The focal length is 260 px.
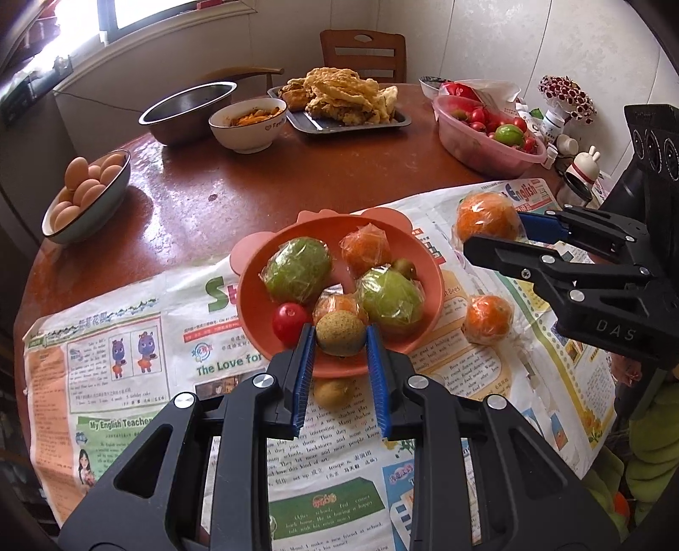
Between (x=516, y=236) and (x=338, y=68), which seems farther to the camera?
(x=338, y=68)

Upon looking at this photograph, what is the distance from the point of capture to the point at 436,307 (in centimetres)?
18.3

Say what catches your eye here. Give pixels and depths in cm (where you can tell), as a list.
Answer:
- steel bowl [187,110]
- white bowl [246,136]: 29.2 cm
- small brown-green fruit [340,337]: 11.5 cm
- small brown fruit [335,390]: 15.0 cm
- orange plate [251,297]: 18.4 cm
- red tomato [290,322]: 16.8 cm

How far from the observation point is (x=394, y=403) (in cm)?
7.4

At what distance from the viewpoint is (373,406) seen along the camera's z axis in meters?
0.166

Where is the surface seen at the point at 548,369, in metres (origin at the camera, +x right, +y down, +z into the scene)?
(0.200, 0.094, 0.178)

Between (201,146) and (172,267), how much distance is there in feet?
0.819

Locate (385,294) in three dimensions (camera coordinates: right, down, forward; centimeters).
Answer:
(3.0, 1.6, 17.2)

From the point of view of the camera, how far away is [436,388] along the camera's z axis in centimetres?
7.5

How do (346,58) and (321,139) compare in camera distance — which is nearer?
(321,139)

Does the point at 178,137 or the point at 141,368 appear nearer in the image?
the point at 141,368

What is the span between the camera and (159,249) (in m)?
0.233

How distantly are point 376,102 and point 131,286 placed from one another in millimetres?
450

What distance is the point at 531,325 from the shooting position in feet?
0.669

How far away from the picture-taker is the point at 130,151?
36.9 centimetres

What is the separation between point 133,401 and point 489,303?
301mm

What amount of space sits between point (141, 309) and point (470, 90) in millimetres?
608

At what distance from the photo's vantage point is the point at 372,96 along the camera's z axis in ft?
1.219
